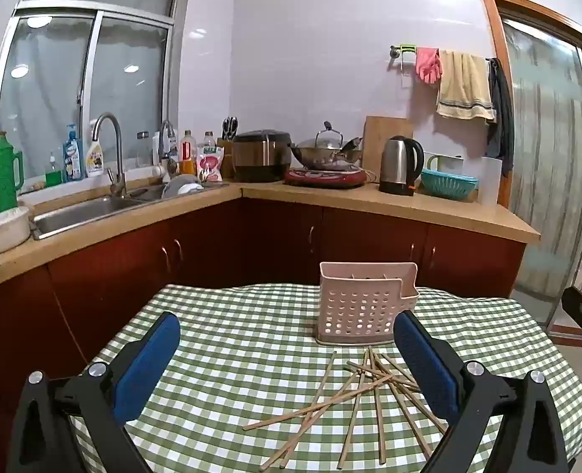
point [381, 448]-to-point [490, 310] depth gap:
27.5 centimetres
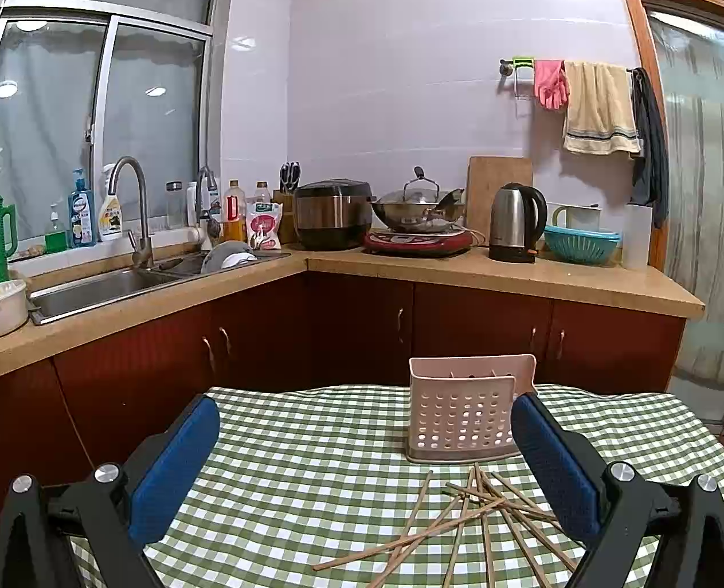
point [310, 439]-to-point [345, 365] depth gap:
58.8 centimetres
